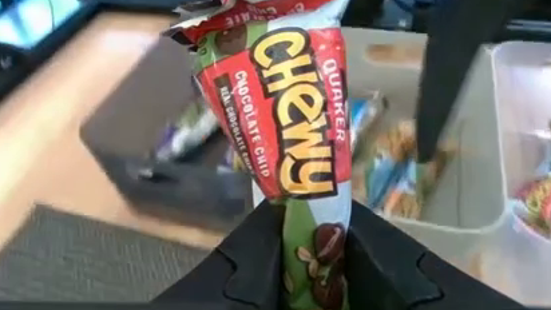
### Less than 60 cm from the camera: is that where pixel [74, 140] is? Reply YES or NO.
YES

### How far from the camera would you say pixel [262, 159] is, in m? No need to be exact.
0.09

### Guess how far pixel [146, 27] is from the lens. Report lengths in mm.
566

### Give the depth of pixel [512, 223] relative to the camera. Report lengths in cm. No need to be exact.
24

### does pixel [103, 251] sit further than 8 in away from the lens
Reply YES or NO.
YES

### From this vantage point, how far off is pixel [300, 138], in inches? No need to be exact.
3

